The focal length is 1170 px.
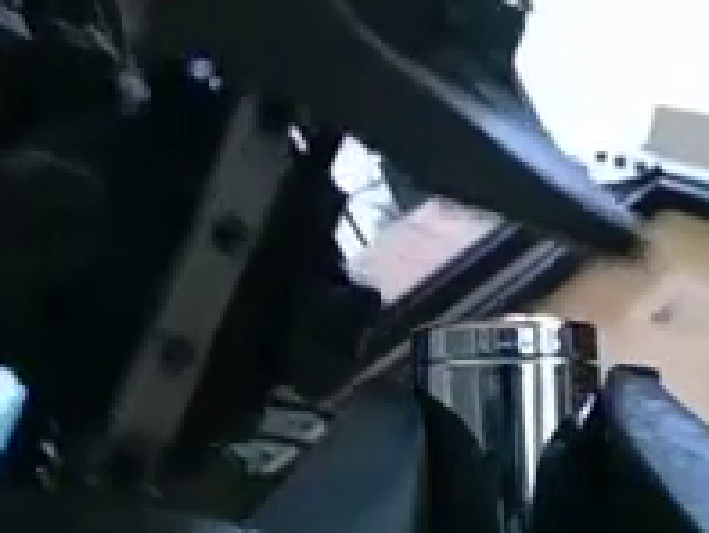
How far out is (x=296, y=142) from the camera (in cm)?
18.3

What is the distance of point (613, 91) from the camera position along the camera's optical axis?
3.597ft

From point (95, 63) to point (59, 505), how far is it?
2.79 inches

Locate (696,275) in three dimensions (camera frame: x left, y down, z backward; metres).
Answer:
(-0.214, 0.005, -0.721)

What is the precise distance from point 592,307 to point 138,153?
583 millimetres

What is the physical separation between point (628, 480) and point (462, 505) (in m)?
0.014

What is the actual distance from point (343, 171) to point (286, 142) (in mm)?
15

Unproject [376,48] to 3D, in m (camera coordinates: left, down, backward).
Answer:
(-0.003, -0.029, -0.154)

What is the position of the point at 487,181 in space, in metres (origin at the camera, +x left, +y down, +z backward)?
(-0.017, -0.011, -0.148)

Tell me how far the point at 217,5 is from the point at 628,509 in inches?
3.82

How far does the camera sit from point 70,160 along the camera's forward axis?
18.2 cm

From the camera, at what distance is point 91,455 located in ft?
0.596

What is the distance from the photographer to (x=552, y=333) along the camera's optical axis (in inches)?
3.85

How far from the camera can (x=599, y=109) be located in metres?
1.063

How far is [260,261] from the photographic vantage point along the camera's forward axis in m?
0.183

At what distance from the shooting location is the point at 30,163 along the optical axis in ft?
0.591

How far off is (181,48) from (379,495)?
0.313 ft

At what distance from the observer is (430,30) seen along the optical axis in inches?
6.87
